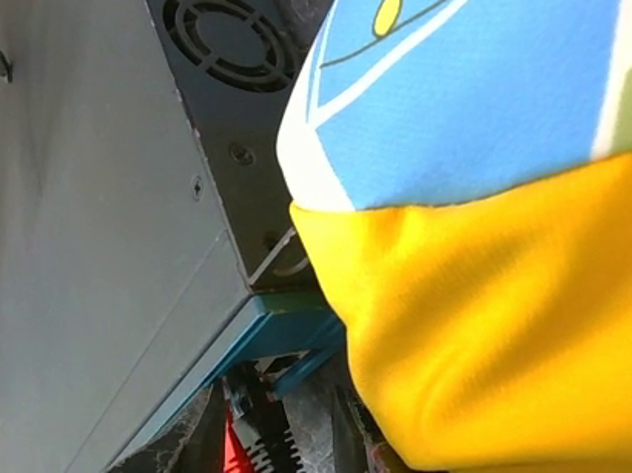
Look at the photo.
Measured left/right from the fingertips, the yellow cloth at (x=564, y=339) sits 1.2in right.
